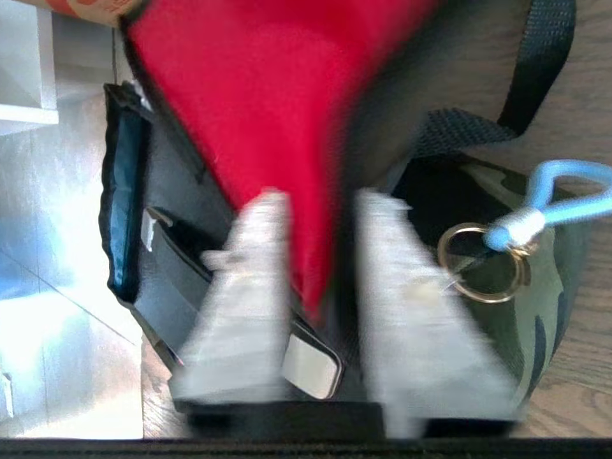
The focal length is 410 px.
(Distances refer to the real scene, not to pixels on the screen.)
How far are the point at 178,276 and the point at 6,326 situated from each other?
1.467m

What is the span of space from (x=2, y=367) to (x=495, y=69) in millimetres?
1795

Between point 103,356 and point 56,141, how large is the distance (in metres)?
0.502

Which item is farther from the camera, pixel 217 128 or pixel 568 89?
pixel 568 89

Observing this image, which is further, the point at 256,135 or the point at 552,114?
the point at 552,114

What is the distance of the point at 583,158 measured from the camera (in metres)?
0.255

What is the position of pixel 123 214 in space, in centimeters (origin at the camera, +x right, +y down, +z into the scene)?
(-14.6, -1.2, 32.5)

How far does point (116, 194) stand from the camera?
0.319 meters

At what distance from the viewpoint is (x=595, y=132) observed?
0.819 feet

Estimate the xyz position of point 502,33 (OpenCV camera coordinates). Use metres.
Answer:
(0.128, -0.128, 0.275)

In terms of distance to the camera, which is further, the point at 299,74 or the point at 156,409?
the point at 156,409

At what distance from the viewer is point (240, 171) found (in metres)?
0.174

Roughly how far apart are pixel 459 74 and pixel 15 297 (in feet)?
4.742

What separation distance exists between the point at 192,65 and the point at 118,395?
695mm

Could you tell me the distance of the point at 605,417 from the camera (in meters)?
0.250

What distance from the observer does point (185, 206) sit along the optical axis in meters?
0.279

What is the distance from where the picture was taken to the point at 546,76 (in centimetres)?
25.3

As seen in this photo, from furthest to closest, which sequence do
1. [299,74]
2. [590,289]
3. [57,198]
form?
[57,198]
[590,289]
[299,74]

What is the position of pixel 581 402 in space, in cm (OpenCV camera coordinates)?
(16.8, 10.6, 25.8)

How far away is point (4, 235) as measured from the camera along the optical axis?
52.25 inches

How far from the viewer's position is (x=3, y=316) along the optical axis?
1386 mm

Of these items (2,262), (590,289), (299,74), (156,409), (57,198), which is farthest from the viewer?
(2,262)

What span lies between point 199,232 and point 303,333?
0.104 meters
